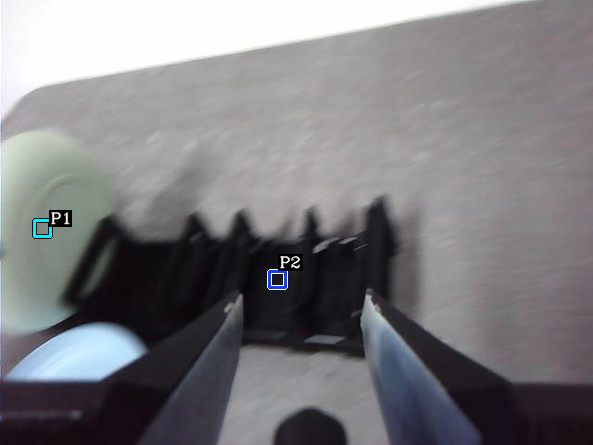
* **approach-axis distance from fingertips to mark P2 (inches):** 10.0
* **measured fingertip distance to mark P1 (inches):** 14.4
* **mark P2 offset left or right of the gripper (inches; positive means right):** -1.0
